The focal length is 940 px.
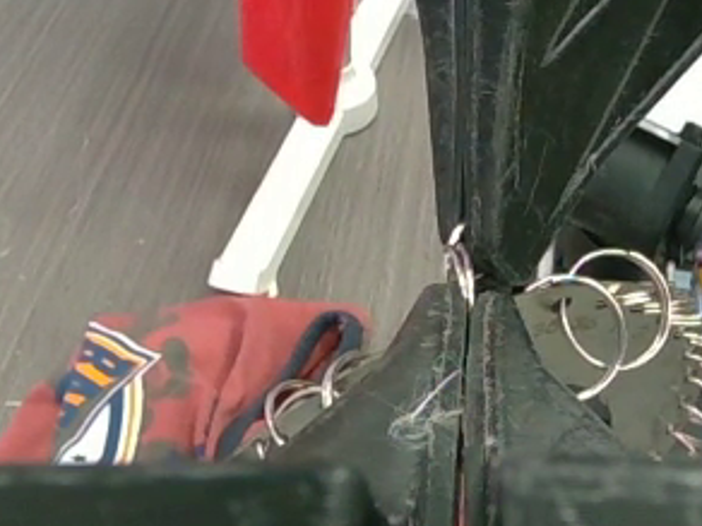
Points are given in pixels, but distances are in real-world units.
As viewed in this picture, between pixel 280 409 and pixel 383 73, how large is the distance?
307 mm

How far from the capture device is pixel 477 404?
97 millimetres

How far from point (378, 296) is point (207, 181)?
0.481ft

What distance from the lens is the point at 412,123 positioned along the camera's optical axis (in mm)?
672

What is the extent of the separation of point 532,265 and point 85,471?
128mm

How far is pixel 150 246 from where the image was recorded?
1.992ft

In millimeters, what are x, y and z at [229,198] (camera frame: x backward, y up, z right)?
(-630, 43, -78)

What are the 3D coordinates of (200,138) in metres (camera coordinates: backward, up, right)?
(-0.665, 0.087, -0.102)

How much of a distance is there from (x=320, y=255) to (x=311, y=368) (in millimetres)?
100

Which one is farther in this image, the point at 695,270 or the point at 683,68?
the point at 695,270

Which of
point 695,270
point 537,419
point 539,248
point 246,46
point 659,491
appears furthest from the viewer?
point 695,270

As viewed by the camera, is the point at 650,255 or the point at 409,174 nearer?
the point at 650,255

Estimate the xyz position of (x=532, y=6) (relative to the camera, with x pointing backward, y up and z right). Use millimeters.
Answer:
(-142, 40, 28)

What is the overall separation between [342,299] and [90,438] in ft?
0.557

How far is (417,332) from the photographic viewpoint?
0.122m

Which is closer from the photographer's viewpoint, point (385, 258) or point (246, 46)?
point (246, 46)

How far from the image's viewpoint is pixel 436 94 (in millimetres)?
156

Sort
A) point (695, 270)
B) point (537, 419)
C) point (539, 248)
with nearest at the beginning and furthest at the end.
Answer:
1. point (537, 419)
2. point (539, 248)
3. point (695, 270)

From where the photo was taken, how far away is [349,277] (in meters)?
0.589

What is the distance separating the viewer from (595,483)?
0.034m

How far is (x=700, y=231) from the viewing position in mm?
459

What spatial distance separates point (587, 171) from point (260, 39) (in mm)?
366

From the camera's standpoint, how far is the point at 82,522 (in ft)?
0.116
